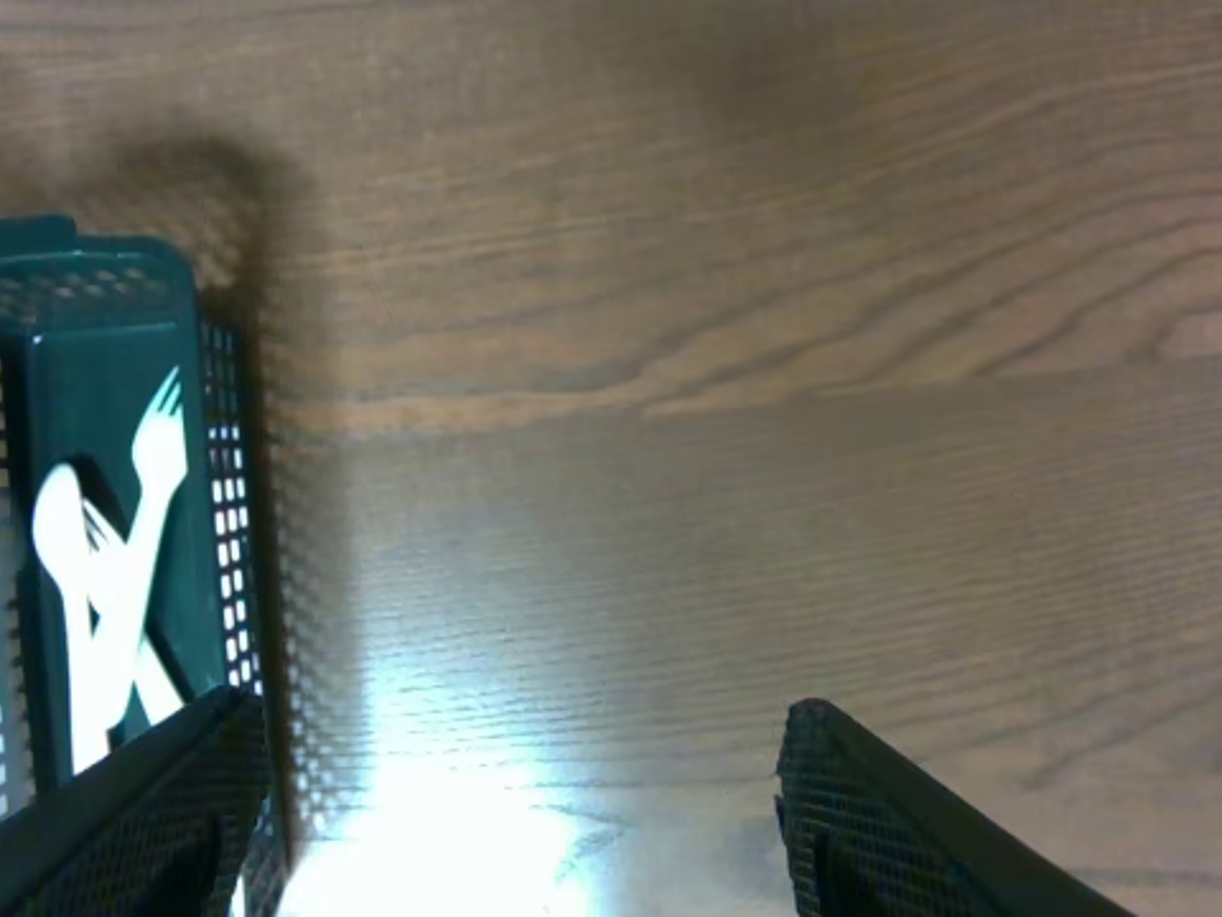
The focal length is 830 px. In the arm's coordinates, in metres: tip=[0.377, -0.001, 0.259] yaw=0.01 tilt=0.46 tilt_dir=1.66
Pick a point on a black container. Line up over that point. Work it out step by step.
Black container: pixel (19, 332)
Going straight down, the gripper lands at: (544, 550)
Offset right in the picture ≈ -0.228 m
Offset up in the picture ≈ 0.095 m
Picture right, in the arm's axes = (cos(yaw), sin(yaw)) = (cos(0.01), sin(0.01)) = (1.000, 0.010)
Picture up, in the arm's axes = (-sin(yaw), cos(yaw)) = (-0.010, 1.000)
Move = offset right · picture right + offset up · picture up = -0.228 · (1.000, 0.010) + 0.095 · (-0.010, 1.000) = (-0.229, 0.093) m
Goal = tip + move = (0.377, -0.001) + (-0.229, 0.093) = (0.148, 0.092) m
Length of the move = √((-0.229)² + 0.093²) = 0.247 m
Lined up to begin with (within 0.02 m)? 0.247 ≥ 0.02, so no
